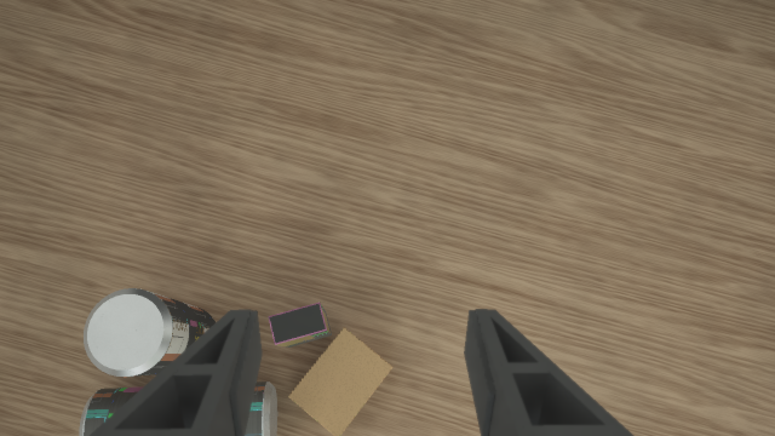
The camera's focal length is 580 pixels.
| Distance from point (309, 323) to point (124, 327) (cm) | 11.6 |
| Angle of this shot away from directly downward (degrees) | 14 |
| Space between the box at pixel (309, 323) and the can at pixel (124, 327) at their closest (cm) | 5.2 |
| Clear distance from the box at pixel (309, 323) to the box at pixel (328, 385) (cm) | 0.4 |
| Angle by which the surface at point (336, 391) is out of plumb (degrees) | 90 |
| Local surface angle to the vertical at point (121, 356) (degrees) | 90 |
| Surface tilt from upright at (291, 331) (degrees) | 89 |
